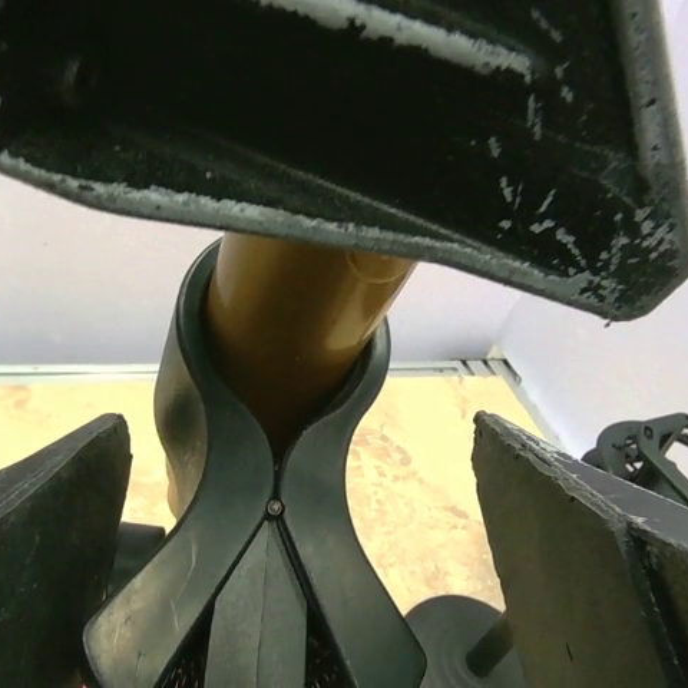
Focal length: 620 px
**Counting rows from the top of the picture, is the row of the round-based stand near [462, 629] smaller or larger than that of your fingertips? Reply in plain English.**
The row number is larger for the round-based stand near [462, 629].

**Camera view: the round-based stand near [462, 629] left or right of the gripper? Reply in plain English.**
The round-based stand near [462, 629] lies to the gripper's right.

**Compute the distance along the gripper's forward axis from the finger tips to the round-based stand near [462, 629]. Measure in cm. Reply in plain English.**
In the pointing direction, the distance still to close between the jaws and the round-based stand near [462, 629] is 7.3 cm.

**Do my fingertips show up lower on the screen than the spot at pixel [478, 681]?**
No.

